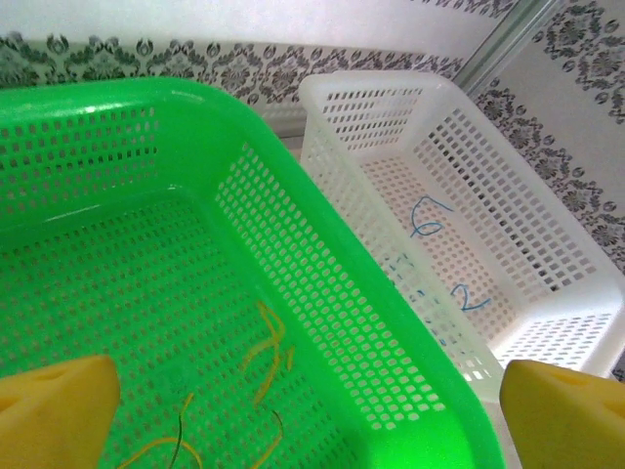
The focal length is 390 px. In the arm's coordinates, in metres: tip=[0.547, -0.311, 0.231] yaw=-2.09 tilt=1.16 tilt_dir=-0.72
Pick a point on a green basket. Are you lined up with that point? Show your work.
Green basket: pixel (322, 284)
Going straight down, the gripper lands: below the picture
Gap right in the picture ≈ 0.079 m
Gap up in the picture ≈ 0.124 m
Picture right, in the arm's axes = (cos(yaw), sin(yaw)) = (cos(-2.09), sin(-2.09)) = (-0.496, -0.868)
Picture up, in the arm's axes = (-sin(yaw), cos(yaw)) = (0.868, -0.496)
Move = gap right × picture right + gap up × picture up = 0.079 × (-0.496, -0.868) + 0.124 × (0.868, -0.496) = (0.068, -0.130) m
Goal = tip + move = (0.547, -0.311) + (0.068, -0.130) = (0.615, -0.441) m
Length of the move = √(0.068² + (-0.130)²) = 0.147 m
Lined up (within 0.02 m)? 0.147 ≥ 0.02, so no
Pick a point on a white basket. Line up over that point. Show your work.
White basket: pixel (527, 194)
Going straight down, the gripper lands: below the picture
Gap right in the picture ≈ 0.329 m
Gap up in the picture ≈ 0.287 m
Picture right, in the arm's axes = (cos(yaw), sin(yaw)) = (cos(-2.09), sin(-2.09)) = (-0.496, -0.868)
Picture up, in the arm's axes = (-sin(yaw), cos(yaw)) = (0.868, -0.496)
Move = gap right × picture right + gap up × picture up = 0.329 × (-0.496, -0.868) + 0.287 × (0.868, -0.496) = (0.086, -0.428) m
Goal = tip + move = (0.547, -0.311) + (0.086, -0.428) = (0.633, -0.739) m
Length of the move = √(0.086² + (-0.428)²) = 0.437 m
Already lined up (within 0.02 m)? 0.437 ≥ 0.02, so no
